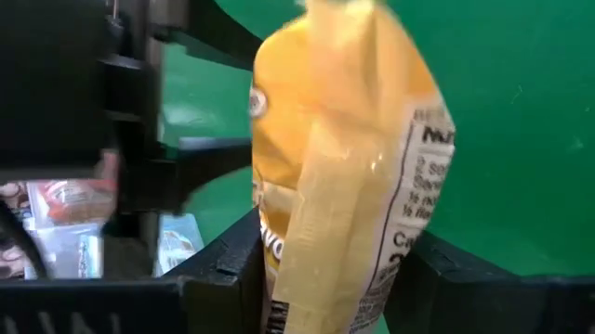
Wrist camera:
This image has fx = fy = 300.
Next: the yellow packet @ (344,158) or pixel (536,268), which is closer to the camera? the yellow packet @ (344,158)
